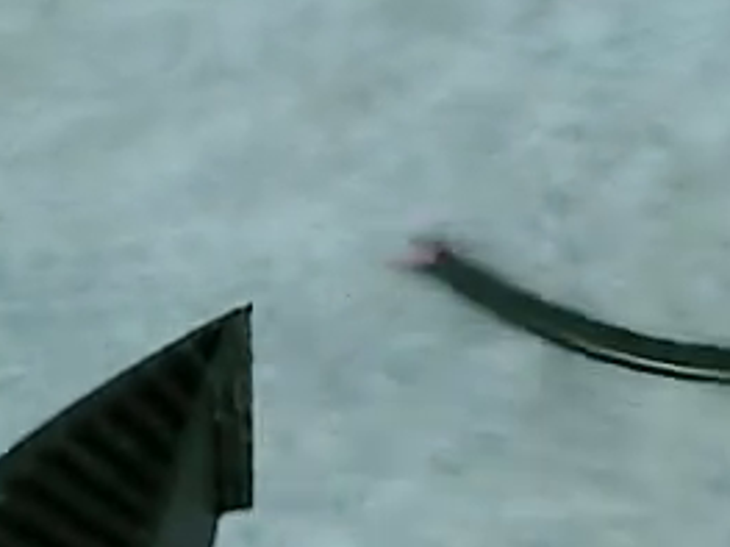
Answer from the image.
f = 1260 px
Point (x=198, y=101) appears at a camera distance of 14.4 centimetres.
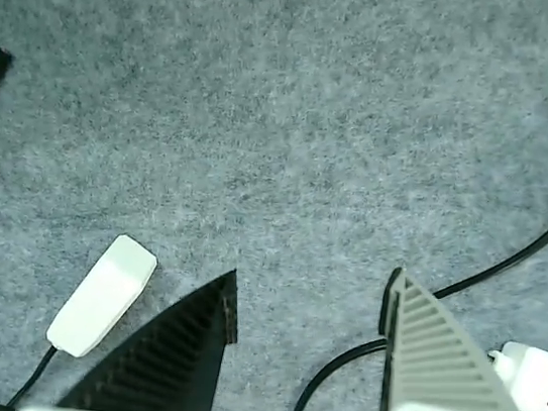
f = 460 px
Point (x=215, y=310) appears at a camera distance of 11.5 centimetres.
